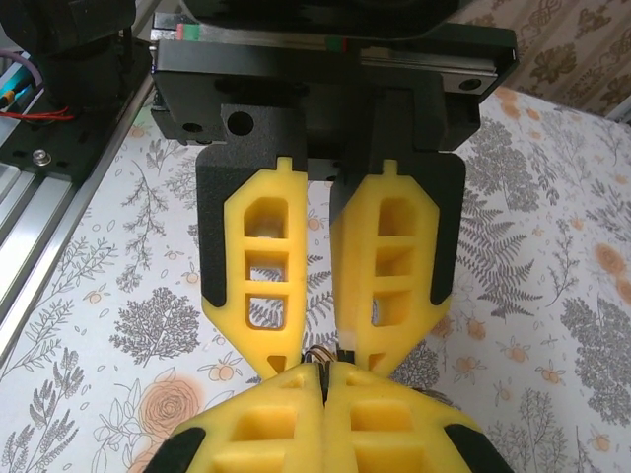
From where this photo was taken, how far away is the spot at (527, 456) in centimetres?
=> That's 30.7 cm.
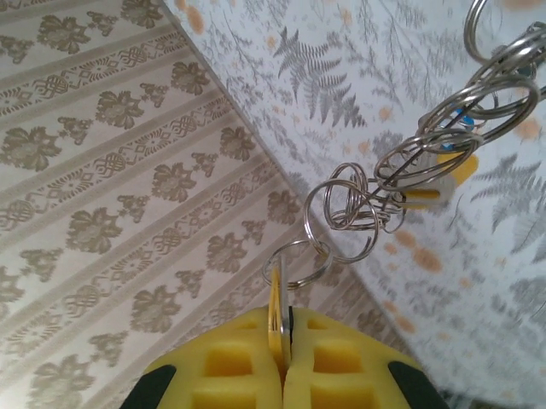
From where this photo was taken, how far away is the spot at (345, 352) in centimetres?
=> That's 7.1 cm.
